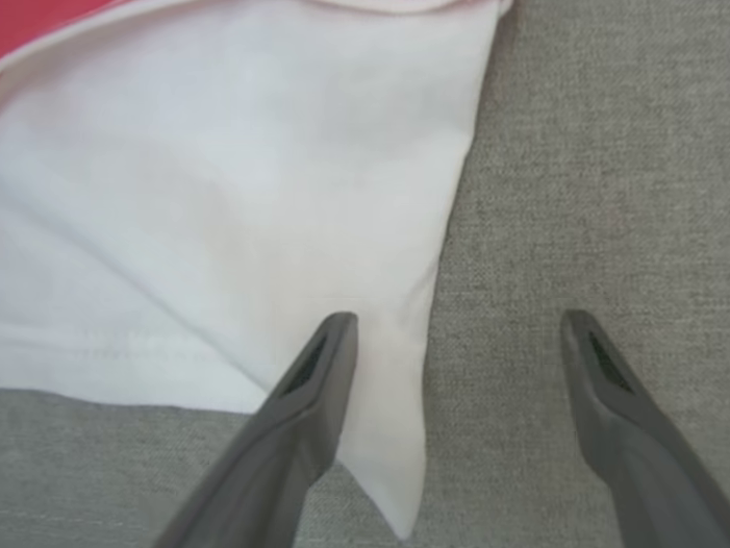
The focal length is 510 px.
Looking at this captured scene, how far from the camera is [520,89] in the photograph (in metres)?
0.102

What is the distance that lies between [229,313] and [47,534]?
3.43 inches

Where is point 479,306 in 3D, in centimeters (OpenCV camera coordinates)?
(2.3, 0.7, 10.3)

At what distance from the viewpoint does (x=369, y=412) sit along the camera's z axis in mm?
112

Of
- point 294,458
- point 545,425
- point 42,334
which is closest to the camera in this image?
point 294,458

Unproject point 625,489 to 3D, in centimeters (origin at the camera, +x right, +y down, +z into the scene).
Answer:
(3.7, 3.2, 6.9)

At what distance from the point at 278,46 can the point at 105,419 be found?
9.7 centimetres

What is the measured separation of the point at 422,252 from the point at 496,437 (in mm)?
42

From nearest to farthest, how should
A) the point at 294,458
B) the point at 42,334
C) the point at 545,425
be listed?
the point at 294,458 < the point at 545,425 < the point at 42,334

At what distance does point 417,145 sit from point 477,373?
0.049 m

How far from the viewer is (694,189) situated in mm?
89

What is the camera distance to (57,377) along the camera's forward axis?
135 mm

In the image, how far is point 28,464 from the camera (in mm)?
146

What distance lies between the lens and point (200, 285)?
0.116 m

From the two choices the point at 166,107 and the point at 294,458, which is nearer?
the point at 294,458

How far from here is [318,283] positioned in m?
0.110

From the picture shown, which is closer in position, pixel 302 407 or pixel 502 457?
pixel 302 407

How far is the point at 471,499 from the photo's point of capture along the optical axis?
0.363 ft

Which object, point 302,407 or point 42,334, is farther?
point 42,334

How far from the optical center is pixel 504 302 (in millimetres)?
101

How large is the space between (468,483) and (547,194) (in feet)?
0.212

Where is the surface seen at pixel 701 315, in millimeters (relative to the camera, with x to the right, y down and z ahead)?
(65, 8, 90)

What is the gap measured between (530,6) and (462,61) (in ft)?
0.075
